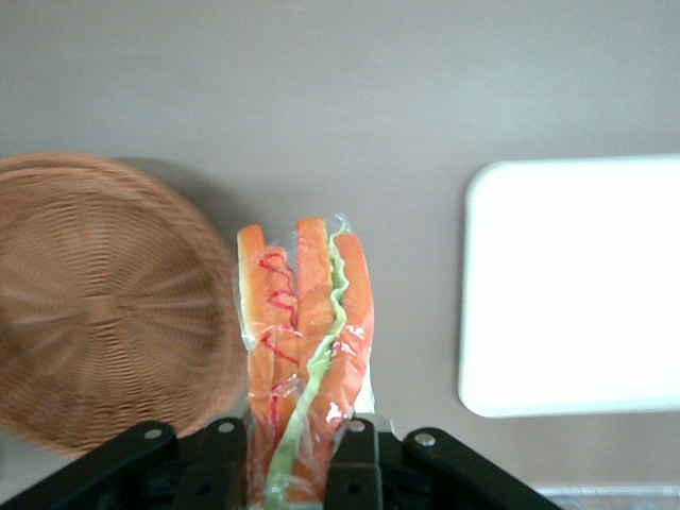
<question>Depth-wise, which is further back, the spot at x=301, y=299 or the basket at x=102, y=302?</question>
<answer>the basket at x=102, y=302</answer>
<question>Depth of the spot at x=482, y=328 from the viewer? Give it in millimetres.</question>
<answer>417 mm</answer>
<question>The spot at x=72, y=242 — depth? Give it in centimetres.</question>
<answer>38 cm</answer>
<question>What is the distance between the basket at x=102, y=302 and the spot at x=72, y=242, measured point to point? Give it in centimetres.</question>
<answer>6 cm</answer>
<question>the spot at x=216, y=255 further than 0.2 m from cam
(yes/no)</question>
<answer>yes</answer>
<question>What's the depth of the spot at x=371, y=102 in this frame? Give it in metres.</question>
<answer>0.36 m</answer>
